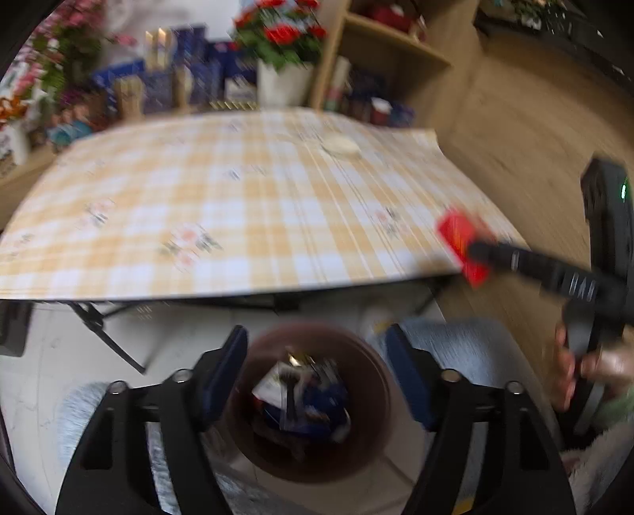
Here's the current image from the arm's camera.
Q: Which has the larger distance to the camera, pixel column 346, row 188 or the pack at column 462, row 246?
A: Pixel column 346, row 188
Q: Of pixel column 169, row 251 and pixel column 466, row 79, which one is farther from the camera?
A: Pixel column 466, row 79
Q: Now determine: pixel column 361, row 60 or pixel column 297, row 339, which is farther from the camera?
A: Pixel column 361, row 60
Q: Judging from the image, how far is the pack at column 462, row 246 from pixel column 466, row 79? Round it.
A: 87cm
Q: Given pixel column 205, row 390 and pixel column 377, row 74, return the one closer to the camera.
A: Pixel column 205, row 390
Q: If you stretched a string from pixel column 205, row 390 straight to pixel column 169, row 251, how long would it be? Round it.
A: 21cm
